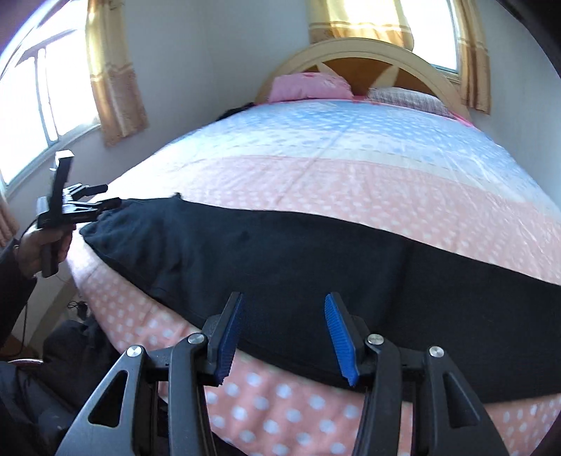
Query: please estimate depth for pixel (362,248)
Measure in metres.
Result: 0.195 metres
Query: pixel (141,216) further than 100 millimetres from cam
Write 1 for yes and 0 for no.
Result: 1
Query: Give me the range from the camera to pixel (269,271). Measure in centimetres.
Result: 19.5 centimetres
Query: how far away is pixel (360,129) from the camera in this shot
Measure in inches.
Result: 22.3 inches
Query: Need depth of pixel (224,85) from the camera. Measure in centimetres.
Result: 173.0 centimetres
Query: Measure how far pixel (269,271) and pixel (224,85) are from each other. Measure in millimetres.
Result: 2318 millimetres
